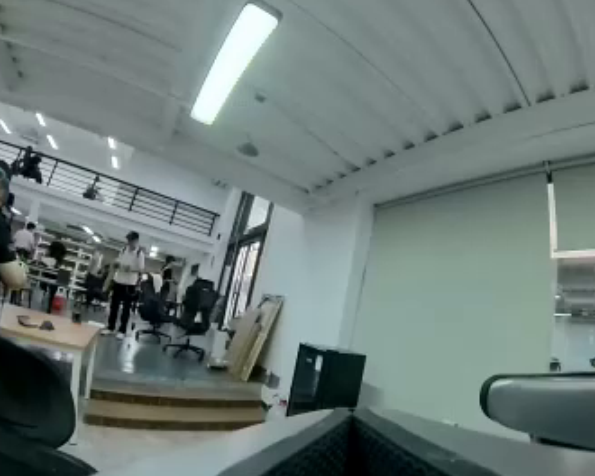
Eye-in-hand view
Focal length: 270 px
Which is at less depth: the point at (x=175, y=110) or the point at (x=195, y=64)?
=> The point at (x=195, y=64)
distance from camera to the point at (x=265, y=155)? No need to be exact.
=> Roughly 10 ft
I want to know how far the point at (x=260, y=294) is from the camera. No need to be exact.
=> Roughly 14 ft
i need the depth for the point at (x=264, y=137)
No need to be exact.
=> Roughly 9 ft
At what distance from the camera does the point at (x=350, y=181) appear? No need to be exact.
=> Roughly 10 ft
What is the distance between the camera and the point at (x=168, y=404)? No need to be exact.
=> Roughly 8 ft
